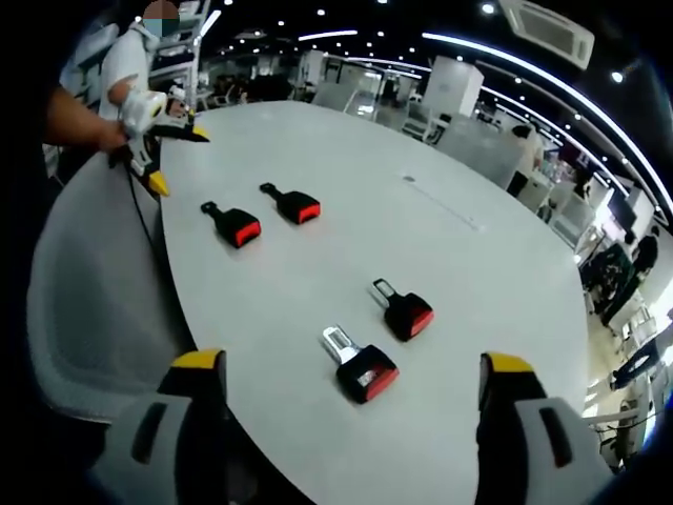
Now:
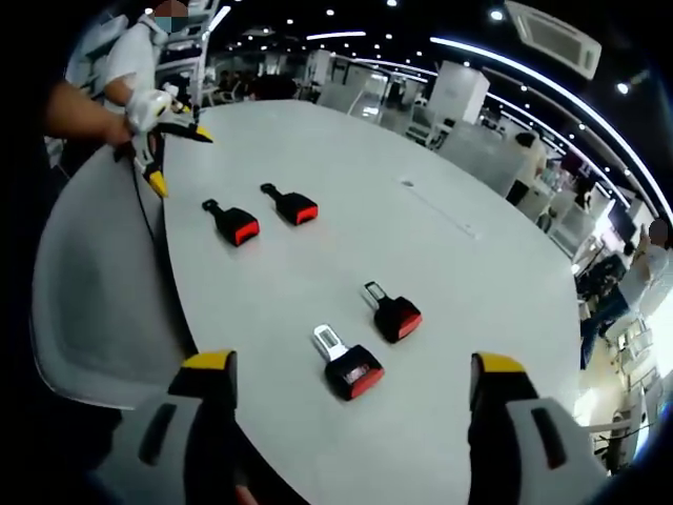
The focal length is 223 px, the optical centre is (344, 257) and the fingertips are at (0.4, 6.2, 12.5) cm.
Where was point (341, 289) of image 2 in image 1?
[348, 288]
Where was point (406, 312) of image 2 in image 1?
[417, 309]
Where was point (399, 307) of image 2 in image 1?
[409, 304]
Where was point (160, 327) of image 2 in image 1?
[161, 332]
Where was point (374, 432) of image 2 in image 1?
[390, 435]
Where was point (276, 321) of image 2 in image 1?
[282, 323]
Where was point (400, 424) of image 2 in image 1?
[415, 425]
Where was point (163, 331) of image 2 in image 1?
[164, 337]
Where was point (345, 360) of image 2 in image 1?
[357, 362]
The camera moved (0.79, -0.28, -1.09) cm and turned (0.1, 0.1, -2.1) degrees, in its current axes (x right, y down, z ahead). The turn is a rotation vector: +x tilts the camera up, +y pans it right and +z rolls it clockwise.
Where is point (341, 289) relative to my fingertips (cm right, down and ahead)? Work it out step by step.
In image 1: (348, 288)
Lens distortion: small
With the camera's turn undone = (348, 288) rotated by (-0.1, -0.1, 2.1) degrees = (346, 289)
Shift in x = 346 - 341 = 5 px, too small to triangulate
Depth: about 30.2 cm
Right of the camera = (x - centre x) * depth / focal length = (341 - 344) * 30.2 / 223 = -0.4 cm
Down from the camera = (y - centre y) * depth / focal length = (289 - 257) * 30.2 / 223 = 4.3 cm
From the fingertips = (right, down, depth) - fingertips = (-0.4, 4.3, 30.2) - (0.4, 6.2, 12.5) = (-0.8, -1.9, 17.7) cm
Would closing now pinch that exact spot? no
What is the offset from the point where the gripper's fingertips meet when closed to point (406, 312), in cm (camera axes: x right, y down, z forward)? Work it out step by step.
In image 1: (417, 309)
Lens distortion: small
With the camera's turn undone = (417, 309) rotated by (-0.1, -0.1, 2.1) degrees = (415, 312)
Shift in x = 415 - 406 = 9 px, too small to triangulate
Depth: about 25.9 cm
Right of the camera: about 7.6 cm
Down from the camera: about 6.8 cm
From the fingertips = (right, down, depth) - fingertips = (7.6, 6.8, 25.9) - (0.4, 6.2, 12.5) = (7.2, 0.6, 13.4) cm
Would closing now pinch that exact spot? no
